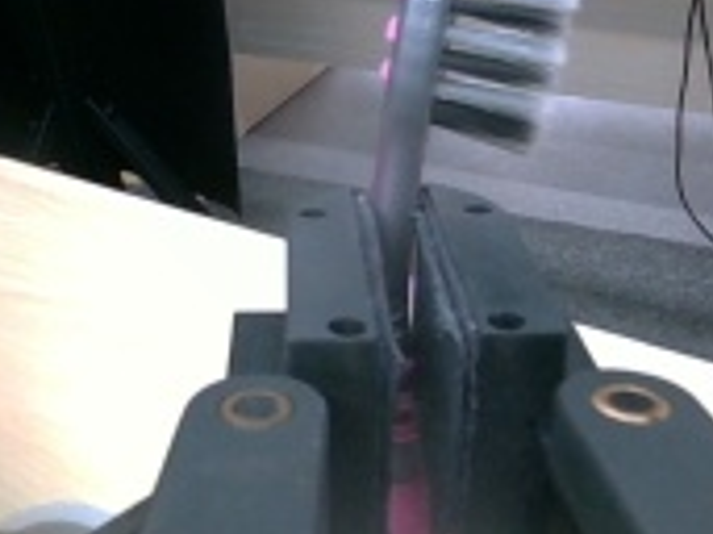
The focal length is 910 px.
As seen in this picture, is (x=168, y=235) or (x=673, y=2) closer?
(x=168, y=235)

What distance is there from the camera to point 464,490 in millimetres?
82

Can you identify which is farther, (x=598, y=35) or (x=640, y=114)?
(x=640, y=114)

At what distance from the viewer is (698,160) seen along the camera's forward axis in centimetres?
154.2

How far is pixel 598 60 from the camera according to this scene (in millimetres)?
1468

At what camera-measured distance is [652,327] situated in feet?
4.773

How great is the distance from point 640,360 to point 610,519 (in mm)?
373

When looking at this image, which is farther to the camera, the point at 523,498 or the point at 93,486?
the point at 93,486

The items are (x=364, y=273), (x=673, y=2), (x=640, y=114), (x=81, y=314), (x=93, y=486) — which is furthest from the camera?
(x=640, y=114)

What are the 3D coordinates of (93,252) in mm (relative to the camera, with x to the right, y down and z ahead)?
(-159, -9, 541)

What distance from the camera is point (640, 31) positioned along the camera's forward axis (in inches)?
55.22

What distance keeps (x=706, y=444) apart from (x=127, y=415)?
386 mm

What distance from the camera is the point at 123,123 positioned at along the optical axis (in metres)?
1.596

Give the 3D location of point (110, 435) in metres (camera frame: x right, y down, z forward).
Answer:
(-0.113, 0.077, 0.415)

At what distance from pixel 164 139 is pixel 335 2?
41.0 cm

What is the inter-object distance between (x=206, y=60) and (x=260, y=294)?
1.013 metres

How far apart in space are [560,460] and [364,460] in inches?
0.69

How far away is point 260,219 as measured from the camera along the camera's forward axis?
1793 mm

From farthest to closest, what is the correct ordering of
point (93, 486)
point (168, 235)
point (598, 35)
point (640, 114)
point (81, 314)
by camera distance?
point (640, 114), point (598, 35), point (168, 235), point (81, 314), point (93, 486)

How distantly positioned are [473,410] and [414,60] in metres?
0.036

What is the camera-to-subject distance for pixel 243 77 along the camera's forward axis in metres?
2.038

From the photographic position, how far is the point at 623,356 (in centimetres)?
42.0

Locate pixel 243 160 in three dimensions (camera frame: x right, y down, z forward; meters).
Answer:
(-0.253, -0.239, 2.006)
